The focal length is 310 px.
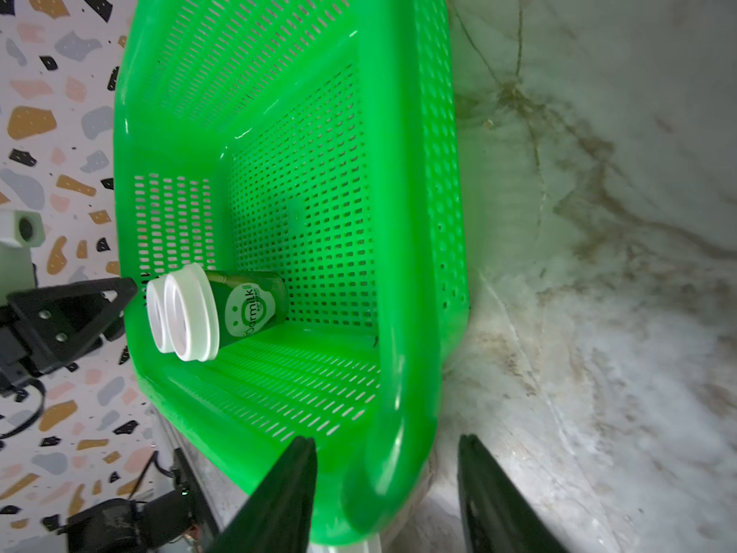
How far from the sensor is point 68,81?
0.534 metres

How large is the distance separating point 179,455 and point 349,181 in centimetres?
60.0

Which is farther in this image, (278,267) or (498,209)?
(278,267)

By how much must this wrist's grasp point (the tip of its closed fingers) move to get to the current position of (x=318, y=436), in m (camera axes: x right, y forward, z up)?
(-0.028, 0.042, -0.015)

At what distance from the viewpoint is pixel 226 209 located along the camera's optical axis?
1.184 feet

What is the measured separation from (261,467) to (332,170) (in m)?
0.177

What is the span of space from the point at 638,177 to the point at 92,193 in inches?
30.53

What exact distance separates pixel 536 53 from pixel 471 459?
154mm

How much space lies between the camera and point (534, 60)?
133 mm

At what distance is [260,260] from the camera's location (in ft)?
1.024

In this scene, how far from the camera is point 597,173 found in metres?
0.119

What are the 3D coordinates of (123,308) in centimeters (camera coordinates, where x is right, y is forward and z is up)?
(-23.1, 30.7, -2.8)

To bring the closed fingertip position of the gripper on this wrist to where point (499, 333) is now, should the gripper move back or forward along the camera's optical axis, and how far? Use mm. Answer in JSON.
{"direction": "forward", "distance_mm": 57}

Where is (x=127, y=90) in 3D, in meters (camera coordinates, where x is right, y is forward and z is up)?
(-0.213, 0.286, 0.154)

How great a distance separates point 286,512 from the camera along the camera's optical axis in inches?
2.83

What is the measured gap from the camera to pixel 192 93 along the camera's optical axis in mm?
281

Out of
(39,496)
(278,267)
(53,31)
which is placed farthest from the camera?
(39,496)

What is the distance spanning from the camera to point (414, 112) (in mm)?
77

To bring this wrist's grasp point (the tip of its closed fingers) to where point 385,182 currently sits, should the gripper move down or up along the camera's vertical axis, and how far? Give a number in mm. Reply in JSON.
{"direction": "up", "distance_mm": 72}

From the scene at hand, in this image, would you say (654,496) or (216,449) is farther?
(216,449)

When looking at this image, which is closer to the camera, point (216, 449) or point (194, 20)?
point (216, 449)

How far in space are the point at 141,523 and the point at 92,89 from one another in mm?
654

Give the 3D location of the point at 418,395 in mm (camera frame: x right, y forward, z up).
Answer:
(12, 75, -27)

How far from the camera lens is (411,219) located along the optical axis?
7.6cm

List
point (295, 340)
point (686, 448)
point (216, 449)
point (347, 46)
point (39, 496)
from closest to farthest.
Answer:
point (686, 448) < point (216, 449) < point (347, 46) < point (295, 340) < point (39, 496)

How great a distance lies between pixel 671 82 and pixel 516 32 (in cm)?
6.7

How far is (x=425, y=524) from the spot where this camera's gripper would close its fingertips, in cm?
13.8
